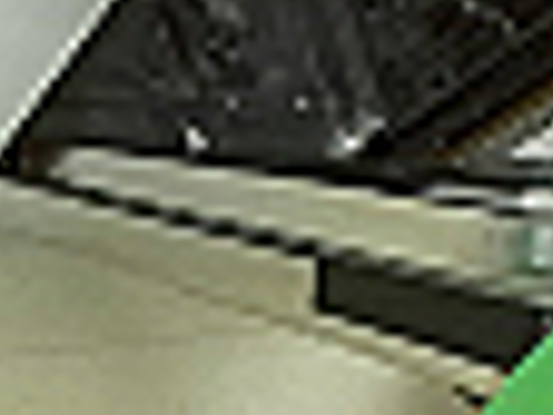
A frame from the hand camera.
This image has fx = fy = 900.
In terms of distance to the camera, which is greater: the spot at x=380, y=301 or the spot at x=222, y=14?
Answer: spot at x=222, y=14
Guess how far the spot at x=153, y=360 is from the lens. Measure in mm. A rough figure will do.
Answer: 1127
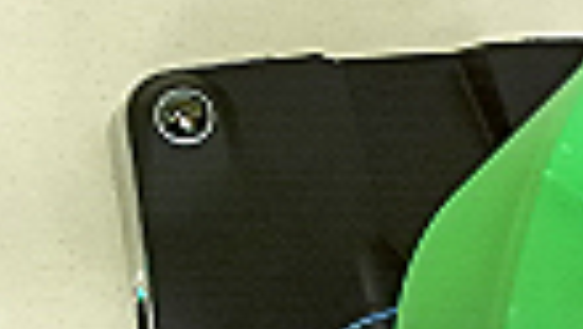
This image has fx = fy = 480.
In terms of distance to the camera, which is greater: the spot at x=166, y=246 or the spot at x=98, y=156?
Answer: spot at x=98, y=156
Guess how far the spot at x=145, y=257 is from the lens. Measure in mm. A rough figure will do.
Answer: 431
